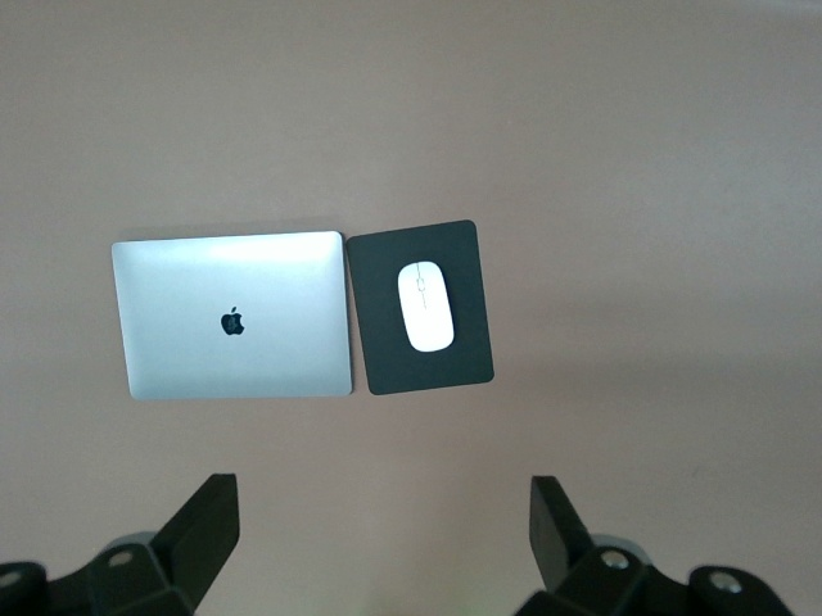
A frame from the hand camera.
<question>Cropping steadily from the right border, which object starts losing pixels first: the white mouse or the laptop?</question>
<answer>the white mouse</answer>
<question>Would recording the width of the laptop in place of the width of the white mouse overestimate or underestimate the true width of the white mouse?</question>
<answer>overestimate</answer>
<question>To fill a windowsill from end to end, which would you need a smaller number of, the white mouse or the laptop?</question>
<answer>the laptop</answer>
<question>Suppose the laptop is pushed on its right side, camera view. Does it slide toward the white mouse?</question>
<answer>no</answer>
